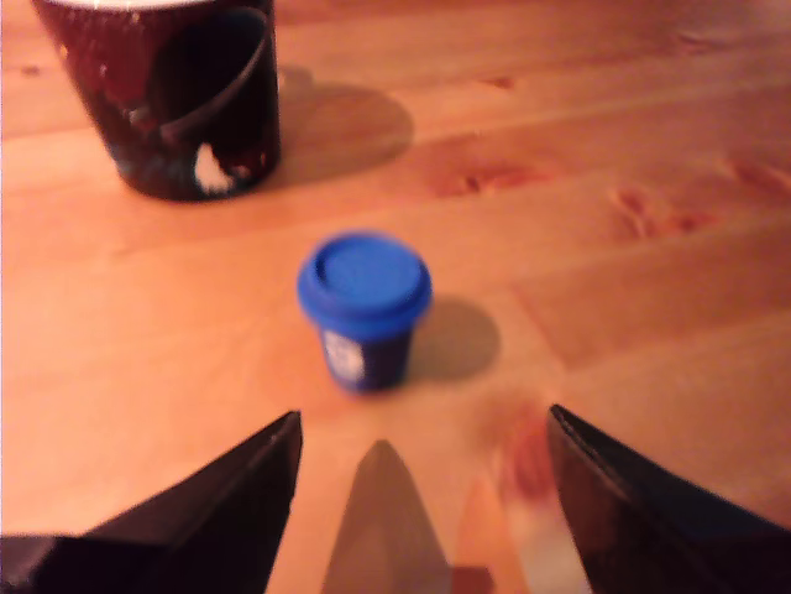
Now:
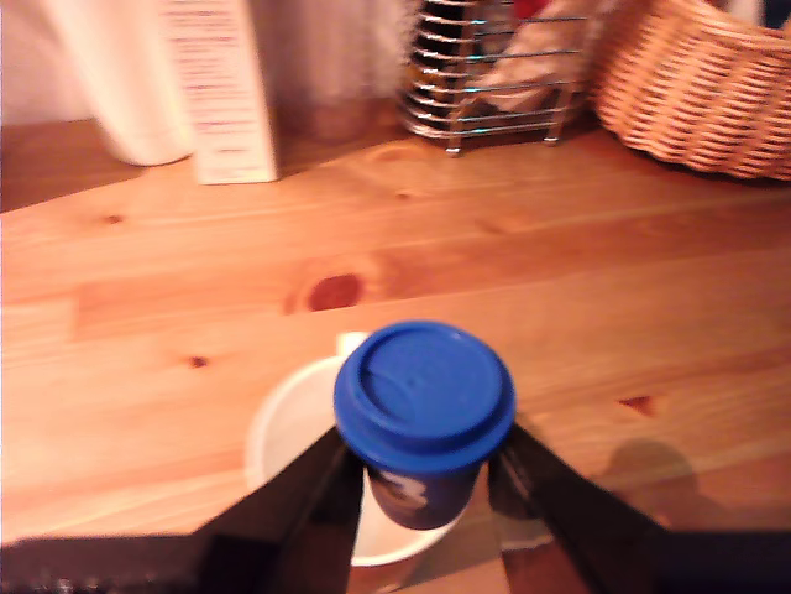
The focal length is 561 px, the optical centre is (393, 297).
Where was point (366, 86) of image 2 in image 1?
out of view
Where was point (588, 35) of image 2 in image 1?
out of view
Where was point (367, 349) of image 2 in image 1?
moved
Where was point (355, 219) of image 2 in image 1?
out of view
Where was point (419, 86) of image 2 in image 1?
out of view
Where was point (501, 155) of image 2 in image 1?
out of view
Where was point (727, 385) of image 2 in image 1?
[590, 70]
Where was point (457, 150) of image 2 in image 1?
out of view
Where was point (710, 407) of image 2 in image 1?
[572, 83]
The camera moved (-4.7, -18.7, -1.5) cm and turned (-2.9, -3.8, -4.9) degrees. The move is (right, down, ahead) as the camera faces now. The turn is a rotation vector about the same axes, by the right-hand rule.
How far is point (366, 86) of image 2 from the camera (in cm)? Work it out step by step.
In image 1: out of view, so can't triangulate
Depth ≈ 48.3 cm
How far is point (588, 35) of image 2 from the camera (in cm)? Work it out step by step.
In image 1: out of view, so can't triangulate
Depth ≈ 40.6 cm
